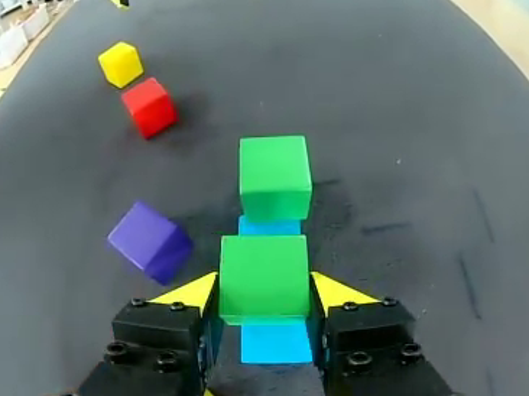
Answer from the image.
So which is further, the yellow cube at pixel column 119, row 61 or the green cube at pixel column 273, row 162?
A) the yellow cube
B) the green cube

A)

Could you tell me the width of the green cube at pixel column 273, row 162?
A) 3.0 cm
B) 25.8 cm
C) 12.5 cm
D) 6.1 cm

A)

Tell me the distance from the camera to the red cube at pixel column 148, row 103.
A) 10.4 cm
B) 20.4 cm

B)

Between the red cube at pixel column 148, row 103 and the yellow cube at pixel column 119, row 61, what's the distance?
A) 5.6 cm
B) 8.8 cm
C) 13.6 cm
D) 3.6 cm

B)

